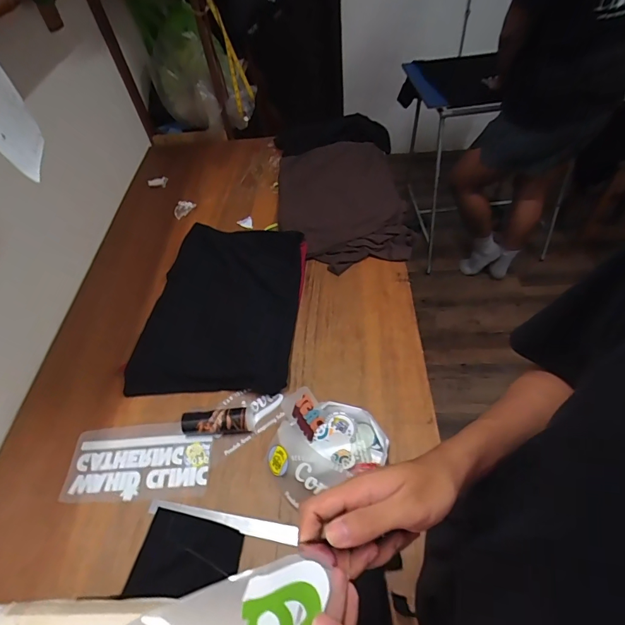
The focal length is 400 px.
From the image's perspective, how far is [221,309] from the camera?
1.054 m

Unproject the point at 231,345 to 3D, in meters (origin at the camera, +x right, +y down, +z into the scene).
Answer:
(-0.209, 0.084, 1.025)

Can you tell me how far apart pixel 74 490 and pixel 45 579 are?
14.0 centimetres

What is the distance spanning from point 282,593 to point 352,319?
75.0cm

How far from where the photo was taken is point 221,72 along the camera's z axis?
136.9 centimetres

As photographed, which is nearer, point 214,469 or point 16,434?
point 214,469

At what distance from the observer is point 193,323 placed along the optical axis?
1034mm

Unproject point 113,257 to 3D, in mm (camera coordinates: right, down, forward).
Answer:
(-528, -147, 1060)

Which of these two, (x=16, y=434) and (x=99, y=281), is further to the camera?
(x=99, y=281)

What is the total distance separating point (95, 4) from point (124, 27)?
0.139 m

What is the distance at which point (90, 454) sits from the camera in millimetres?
805

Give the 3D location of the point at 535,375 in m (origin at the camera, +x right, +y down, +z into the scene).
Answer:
(0.242, 0.069, 0.432)

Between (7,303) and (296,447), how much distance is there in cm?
78.4

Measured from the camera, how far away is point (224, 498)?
2.408 ft

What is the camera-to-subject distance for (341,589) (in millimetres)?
259

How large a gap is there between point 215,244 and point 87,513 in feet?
2.275

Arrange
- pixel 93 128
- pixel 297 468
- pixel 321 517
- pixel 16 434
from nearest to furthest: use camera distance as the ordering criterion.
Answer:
pixel 321 517, pixel 297 468, pixel 16 434, pixel 93 128

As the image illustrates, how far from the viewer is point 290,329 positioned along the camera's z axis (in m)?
1.019

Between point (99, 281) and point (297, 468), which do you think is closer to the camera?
point (297, 468)

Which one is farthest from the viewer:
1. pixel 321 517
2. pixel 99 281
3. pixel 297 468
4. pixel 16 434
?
pixel 99 281

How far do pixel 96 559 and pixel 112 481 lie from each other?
0.422ft

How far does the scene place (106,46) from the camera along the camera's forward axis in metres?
1.263

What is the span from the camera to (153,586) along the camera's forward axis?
25.06 inches
